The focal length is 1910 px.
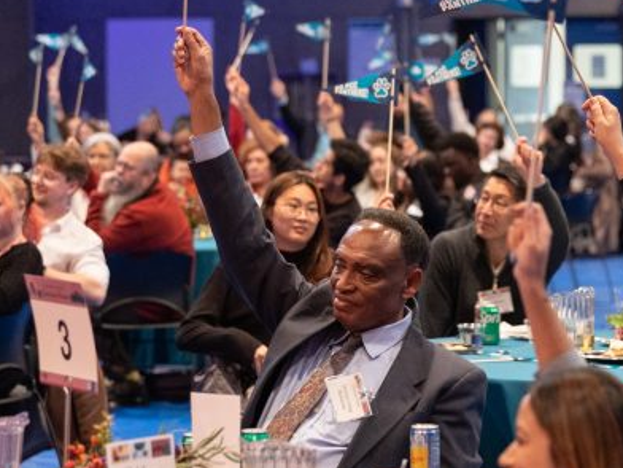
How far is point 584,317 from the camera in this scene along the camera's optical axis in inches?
268

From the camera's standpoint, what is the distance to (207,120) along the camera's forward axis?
4514mm

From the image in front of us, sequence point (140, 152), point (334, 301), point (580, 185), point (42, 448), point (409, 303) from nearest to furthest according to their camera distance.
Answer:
point (334, 301)
point (409, 303)
point (42, 448)
point (140, 152)
point (580, 185)

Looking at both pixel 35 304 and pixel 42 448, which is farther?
pixel 42 448

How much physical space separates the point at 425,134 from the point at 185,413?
4375 mm

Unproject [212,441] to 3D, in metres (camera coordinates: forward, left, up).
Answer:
(3.56, 0.19, -0.39)

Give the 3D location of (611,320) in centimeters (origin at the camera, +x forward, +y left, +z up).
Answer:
(686, -108, -31)

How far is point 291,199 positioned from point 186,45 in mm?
1728

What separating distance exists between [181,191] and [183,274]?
262 centimetres

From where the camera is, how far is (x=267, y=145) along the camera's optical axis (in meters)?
12.3

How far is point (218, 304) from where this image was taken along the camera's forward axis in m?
6.82

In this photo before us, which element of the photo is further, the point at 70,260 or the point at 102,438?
the point at 70,260

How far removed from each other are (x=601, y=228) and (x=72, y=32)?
538 cm

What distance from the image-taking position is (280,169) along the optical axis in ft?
34.6

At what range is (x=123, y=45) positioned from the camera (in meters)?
20.3

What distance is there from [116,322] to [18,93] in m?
11.3

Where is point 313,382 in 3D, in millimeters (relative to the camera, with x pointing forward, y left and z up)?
(4409, -6, -344)

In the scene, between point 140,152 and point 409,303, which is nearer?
point 409,303

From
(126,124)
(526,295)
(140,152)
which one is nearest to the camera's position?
(526,295)

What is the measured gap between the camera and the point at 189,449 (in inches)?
140

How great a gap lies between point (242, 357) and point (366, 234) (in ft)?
7.45

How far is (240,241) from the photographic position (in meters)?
4.78

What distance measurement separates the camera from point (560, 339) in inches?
128
